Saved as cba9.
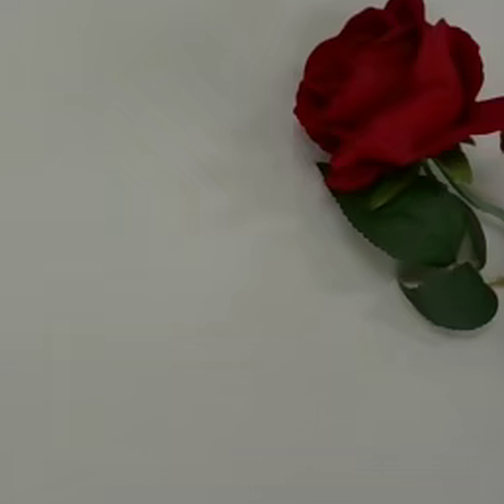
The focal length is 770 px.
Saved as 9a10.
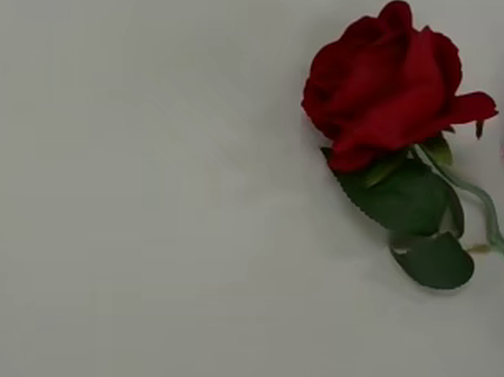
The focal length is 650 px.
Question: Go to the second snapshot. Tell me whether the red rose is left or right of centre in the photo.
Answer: right

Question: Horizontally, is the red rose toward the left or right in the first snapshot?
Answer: right

